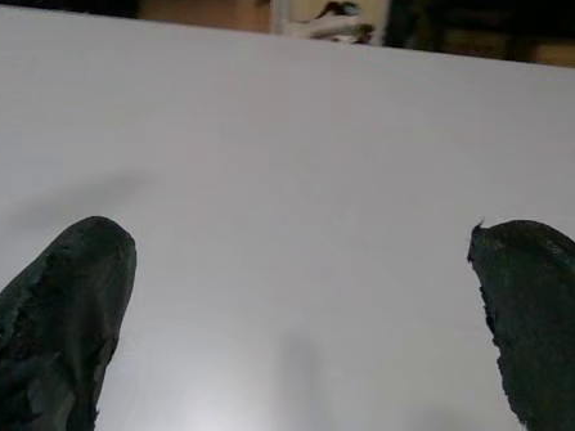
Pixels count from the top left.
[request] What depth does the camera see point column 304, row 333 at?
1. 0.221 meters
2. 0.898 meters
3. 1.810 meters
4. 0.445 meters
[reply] 1
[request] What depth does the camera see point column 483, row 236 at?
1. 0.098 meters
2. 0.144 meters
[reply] 1
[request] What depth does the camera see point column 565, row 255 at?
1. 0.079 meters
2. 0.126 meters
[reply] 1
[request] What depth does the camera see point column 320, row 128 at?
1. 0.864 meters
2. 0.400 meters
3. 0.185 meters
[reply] 2
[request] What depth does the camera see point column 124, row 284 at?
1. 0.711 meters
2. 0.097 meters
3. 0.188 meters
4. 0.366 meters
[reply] 2
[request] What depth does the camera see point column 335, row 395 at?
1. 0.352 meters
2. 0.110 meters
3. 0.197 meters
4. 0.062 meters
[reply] 3
